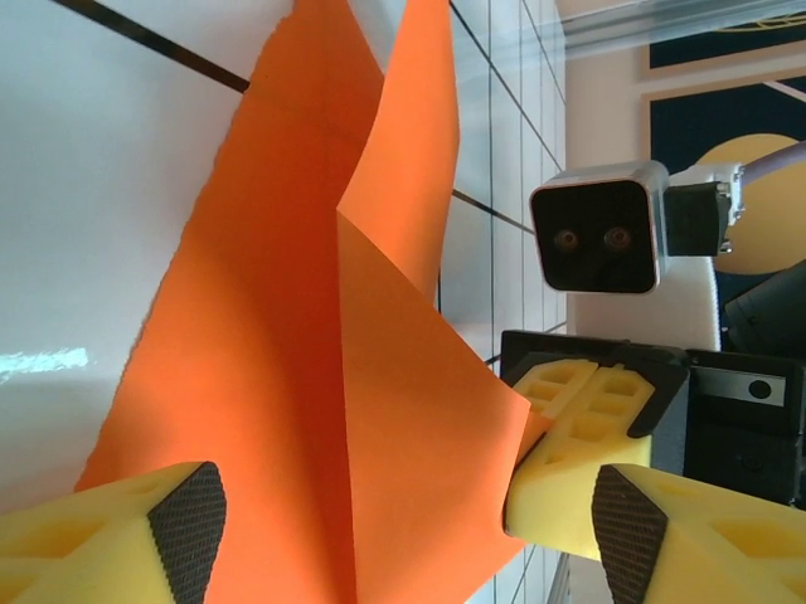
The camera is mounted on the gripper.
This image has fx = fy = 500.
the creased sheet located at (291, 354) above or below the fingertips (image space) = above
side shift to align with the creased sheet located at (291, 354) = left 3.2 cm
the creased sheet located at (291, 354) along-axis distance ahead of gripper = 5.1 cm
